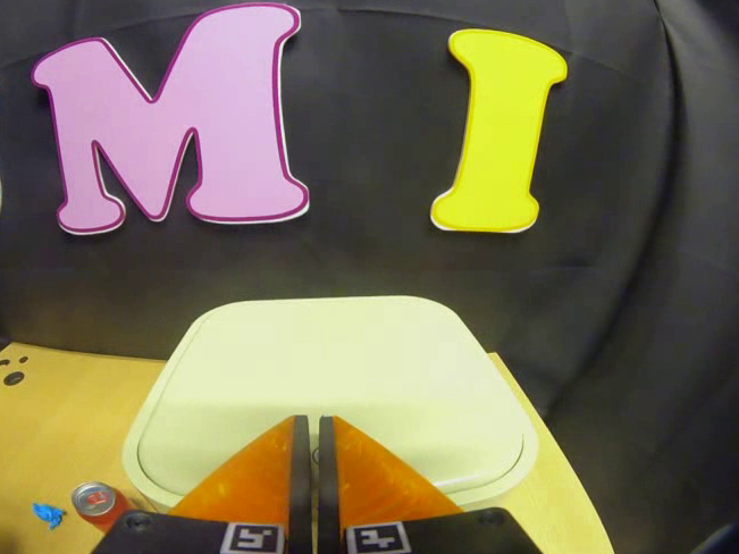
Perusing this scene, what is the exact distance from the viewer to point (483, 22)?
0.311 meters

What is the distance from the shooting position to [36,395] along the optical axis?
0.434 meters

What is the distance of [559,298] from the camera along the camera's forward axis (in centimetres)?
56.1

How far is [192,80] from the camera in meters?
0.307

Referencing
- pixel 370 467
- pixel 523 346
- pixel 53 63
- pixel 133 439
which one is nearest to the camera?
pixel 370 467

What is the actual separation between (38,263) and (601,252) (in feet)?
3.020

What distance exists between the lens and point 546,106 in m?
0.376

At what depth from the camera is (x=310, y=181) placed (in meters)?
0.404

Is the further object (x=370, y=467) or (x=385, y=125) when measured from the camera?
(x=385, y=125)

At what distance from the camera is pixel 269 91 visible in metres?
0.335

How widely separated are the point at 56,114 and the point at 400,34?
43.2 cm

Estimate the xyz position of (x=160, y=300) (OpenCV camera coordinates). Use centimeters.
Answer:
(-31.1, 4.1, 48.0)

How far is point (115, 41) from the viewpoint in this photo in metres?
0.250

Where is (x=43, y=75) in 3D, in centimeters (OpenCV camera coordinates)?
(-38.9, -29.3, 23.7)

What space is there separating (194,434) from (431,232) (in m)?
0.388

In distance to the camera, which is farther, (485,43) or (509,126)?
(509,126)

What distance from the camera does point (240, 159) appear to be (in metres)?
0.374

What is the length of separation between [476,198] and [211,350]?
0.367 metres

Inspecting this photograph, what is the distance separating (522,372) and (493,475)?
589 mm

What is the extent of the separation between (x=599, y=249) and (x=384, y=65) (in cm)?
45.3

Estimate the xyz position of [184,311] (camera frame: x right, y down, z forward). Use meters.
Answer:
(-0.280, 0.062, 0.502)

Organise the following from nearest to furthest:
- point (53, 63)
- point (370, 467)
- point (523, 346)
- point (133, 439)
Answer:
point (370, 467) → point (133, 439) → point (53, 63) → point (523, 346)

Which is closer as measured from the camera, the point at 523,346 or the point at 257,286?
the point at 257,286
